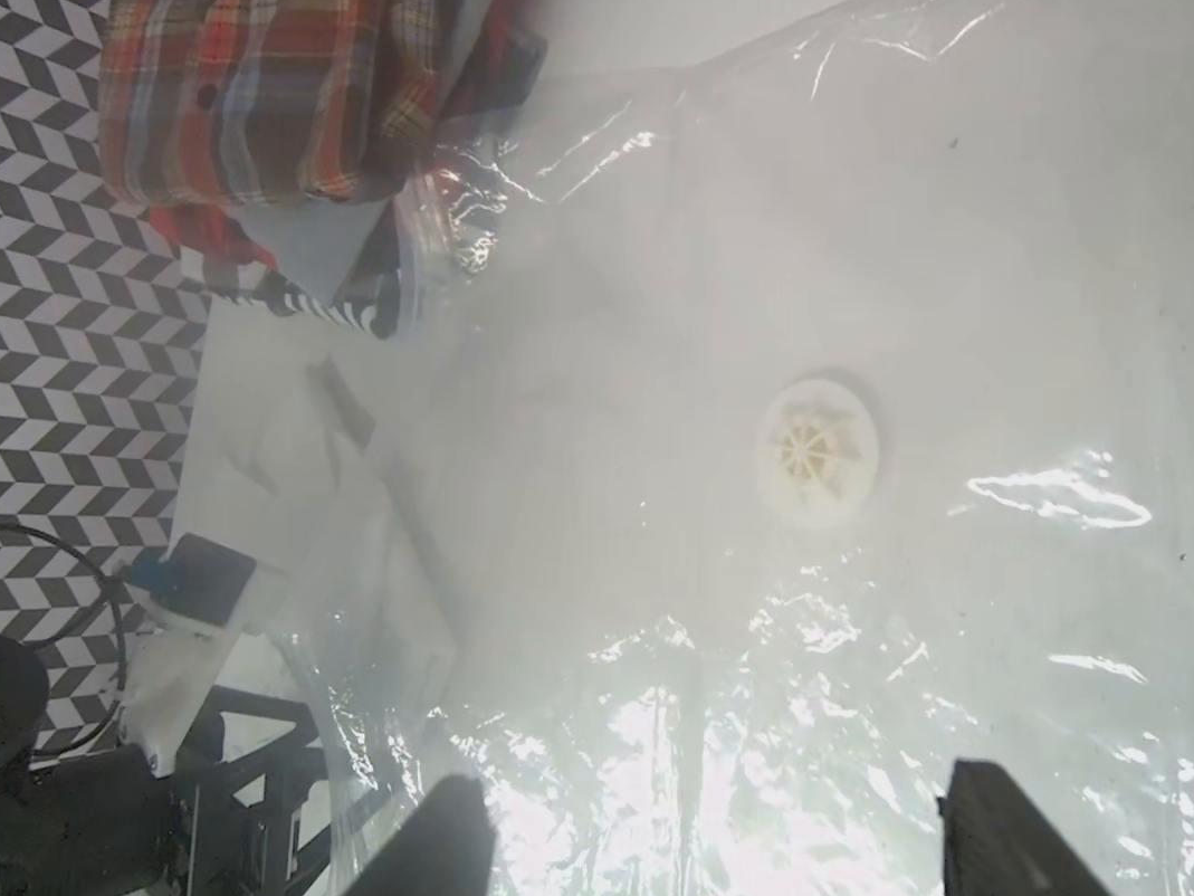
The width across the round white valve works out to 4.7 cm.
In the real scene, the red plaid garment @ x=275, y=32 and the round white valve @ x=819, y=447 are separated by 32.9 cm, point to point.
